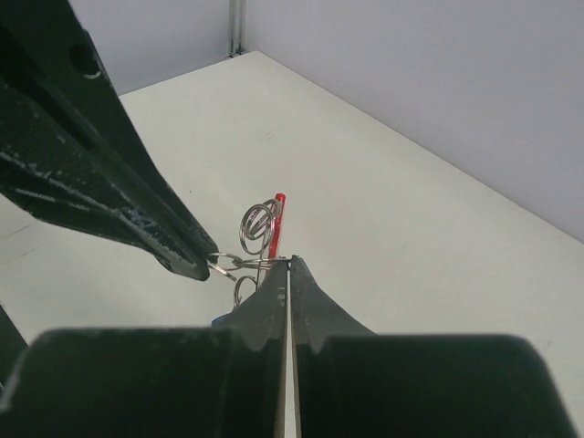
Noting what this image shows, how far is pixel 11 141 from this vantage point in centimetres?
9.7

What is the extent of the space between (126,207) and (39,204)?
0.053 metres

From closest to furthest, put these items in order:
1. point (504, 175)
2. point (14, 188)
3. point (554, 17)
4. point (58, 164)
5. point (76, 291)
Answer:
point (58, 164) < point (14, 188) < point (76, 291) < point (554, 17) < point (504, 175)

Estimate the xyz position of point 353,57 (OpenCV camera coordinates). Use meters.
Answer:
(0.124, -0.339, 0.723)

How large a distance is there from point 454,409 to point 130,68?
2.944 feet

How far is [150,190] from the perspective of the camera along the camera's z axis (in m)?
0.122

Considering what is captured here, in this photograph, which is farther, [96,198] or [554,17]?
[554,17]

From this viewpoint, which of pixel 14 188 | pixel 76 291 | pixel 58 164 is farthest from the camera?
pixel 76 291

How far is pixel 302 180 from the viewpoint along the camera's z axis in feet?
1.995

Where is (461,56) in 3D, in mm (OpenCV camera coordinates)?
(281, -280, 588)

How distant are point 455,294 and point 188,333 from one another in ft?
1.739

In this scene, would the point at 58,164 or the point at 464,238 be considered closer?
the point at 58,164

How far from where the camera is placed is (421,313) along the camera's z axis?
1.547 ft

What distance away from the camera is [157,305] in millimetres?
428

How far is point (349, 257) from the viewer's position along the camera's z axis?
0.515 metres

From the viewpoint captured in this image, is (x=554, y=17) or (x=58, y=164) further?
(x=554, y=17)

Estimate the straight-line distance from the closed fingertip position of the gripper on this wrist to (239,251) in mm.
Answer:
354

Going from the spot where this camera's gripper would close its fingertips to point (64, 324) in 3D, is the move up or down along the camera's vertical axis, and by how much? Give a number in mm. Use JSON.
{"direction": "down", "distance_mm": 96}

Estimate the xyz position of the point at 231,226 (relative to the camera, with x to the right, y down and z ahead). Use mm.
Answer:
(-90, 4, 522)

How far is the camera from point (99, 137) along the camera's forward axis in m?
0.111

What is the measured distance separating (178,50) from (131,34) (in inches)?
4.77

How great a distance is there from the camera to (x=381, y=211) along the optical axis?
23.07 inches

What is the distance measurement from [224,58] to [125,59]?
27.2cm

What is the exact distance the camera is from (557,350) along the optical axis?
1.516 ft

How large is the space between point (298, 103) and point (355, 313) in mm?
486

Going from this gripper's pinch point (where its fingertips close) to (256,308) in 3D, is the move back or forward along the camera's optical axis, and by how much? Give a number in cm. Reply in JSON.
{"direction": "back", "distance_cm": 5.8}

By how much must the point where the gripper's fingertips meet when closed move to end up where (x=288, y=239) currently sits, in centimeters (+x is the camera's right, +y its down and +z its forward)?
(-0.5, 0.6, 37.2)
